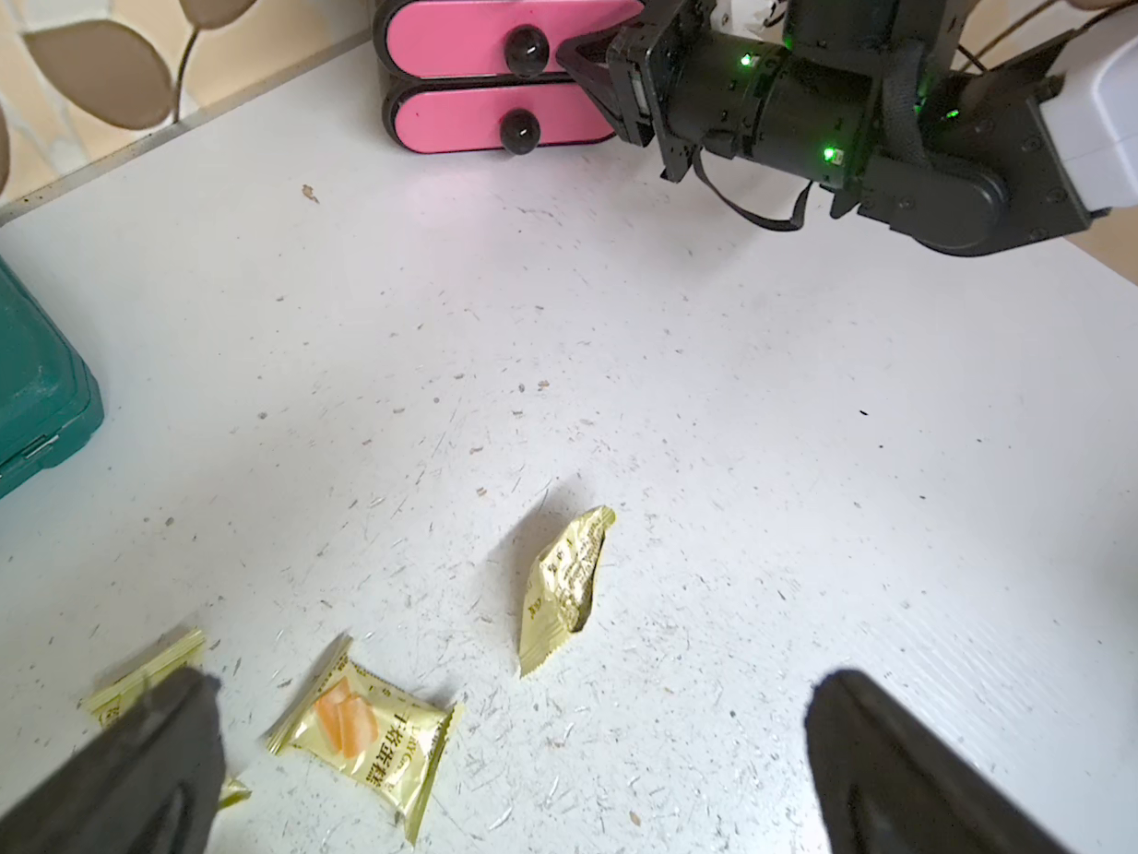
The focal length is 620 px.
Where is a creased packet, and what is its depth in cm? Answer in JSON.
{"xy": [360, 723], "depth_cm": 28.2}
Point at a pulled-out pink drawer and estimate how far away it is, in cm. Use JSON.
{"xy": [440, 39], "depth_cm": 40.4}
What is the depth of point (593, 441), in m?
0.38
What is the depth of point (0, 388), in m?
0.30
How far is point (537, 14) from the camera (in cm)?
40.2
